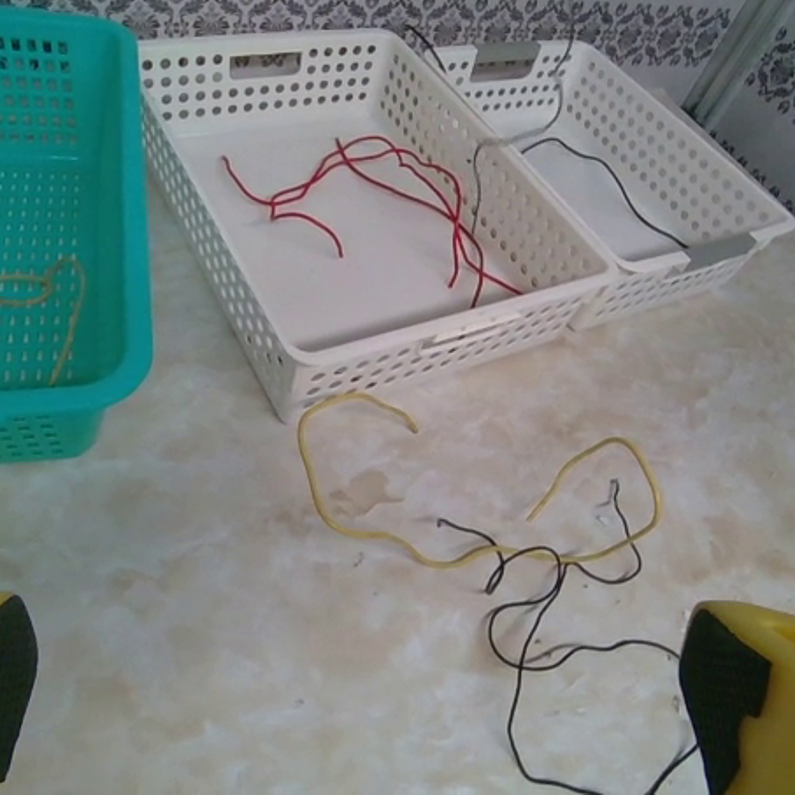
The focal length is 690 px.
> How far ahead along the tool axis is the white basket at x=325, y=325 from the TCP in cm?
39.7 centimetres
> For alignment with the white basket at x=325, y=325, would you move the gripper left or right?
left
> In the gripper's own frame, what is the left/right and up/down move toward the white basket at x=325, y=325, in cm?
2.3 centimetres to the left / 11.2 centimetres down
